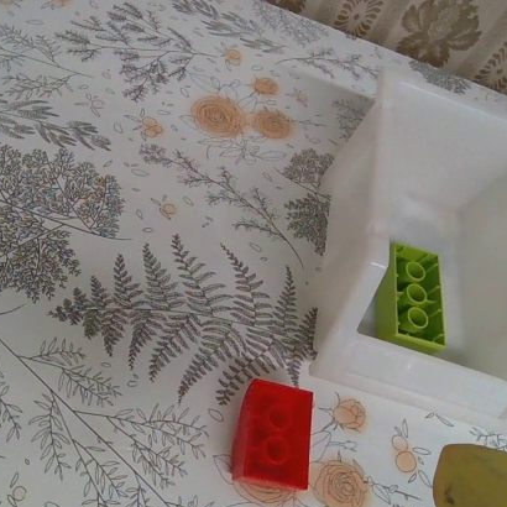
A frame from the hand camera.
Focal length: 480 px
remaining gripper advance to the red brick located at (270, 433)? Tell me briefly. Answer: 11.2 cm.
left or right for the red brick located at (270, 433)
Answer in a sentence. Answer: I'm going with right.
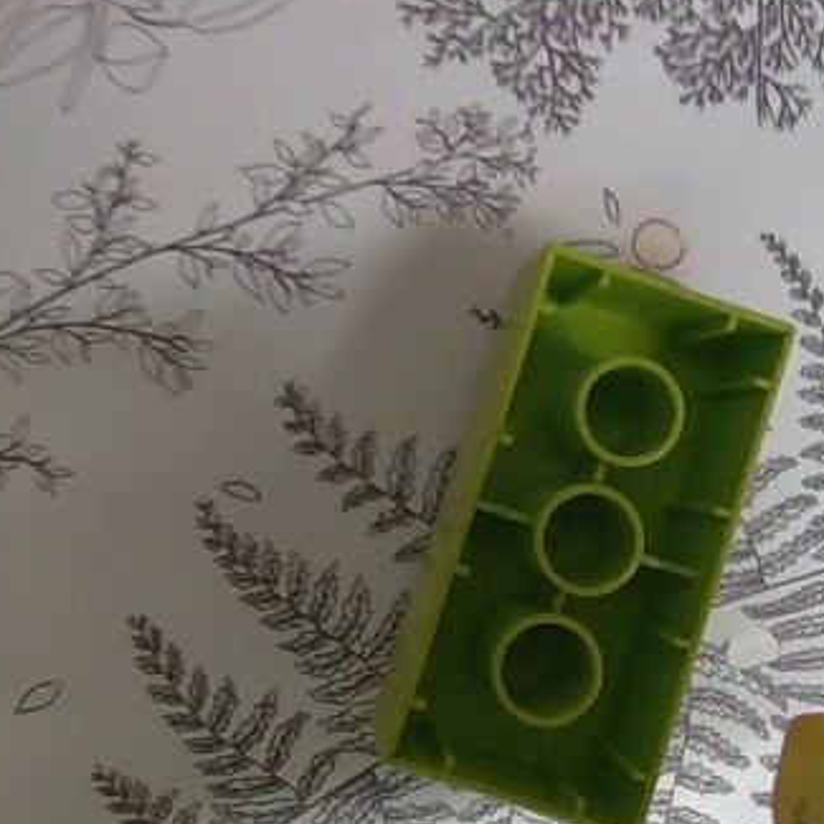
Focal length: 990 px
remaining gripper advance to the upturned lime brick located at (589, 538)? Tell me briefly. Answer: 3.7 cm.
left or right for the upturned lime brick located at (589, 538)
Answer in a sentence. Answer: I'm going with right.
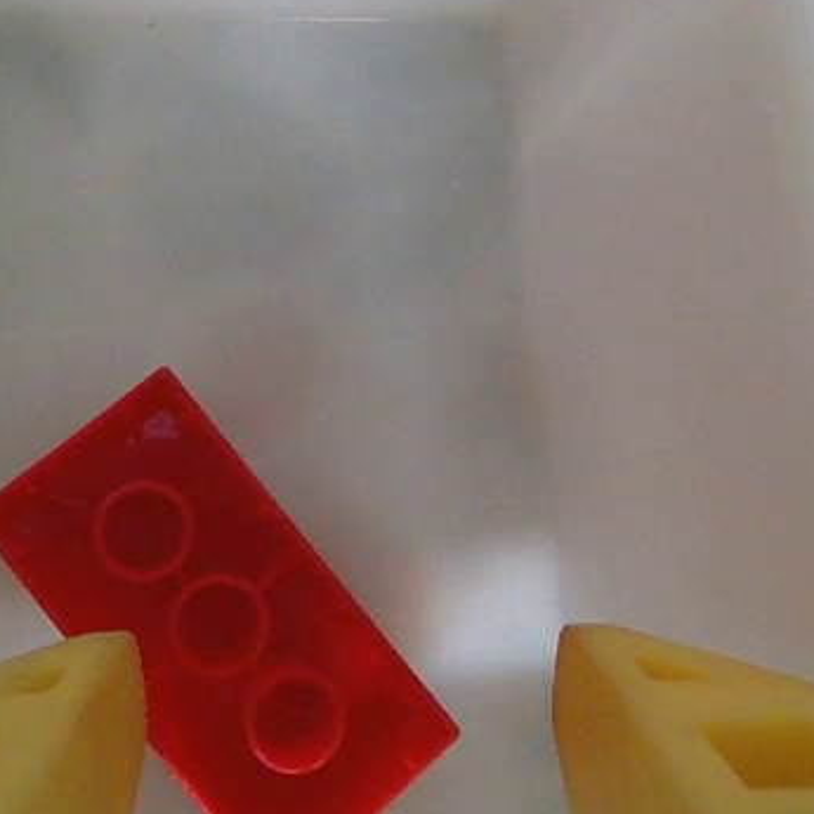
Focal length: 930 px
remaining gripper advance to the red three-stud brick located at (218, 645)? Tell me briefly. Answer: 2.3 cm.
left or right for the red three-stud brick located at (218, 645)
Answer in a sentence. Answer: I'm going with left.
